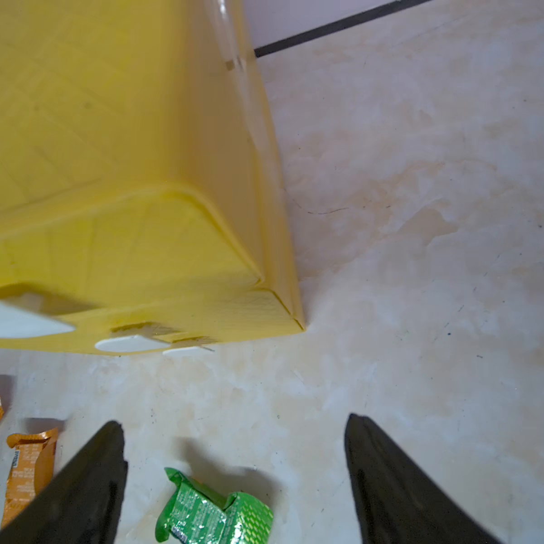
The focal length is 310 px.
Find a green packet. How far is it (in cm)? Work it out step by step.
Position in the image: (206, 518)
Opposite edges: (165, 505), (272, 522)
Size in the image = sqrt((272 - 165)**2 + (522 - 505)**2) = 108 px
Real size ~ 8.1 cm
Depth = focal length * real size / size in the image = 310 * 8.1 / 108 = 23.2 cm
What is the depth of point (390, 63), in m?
0.317
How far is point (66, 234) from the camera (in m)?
0.076
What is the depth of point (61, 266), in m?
0.092
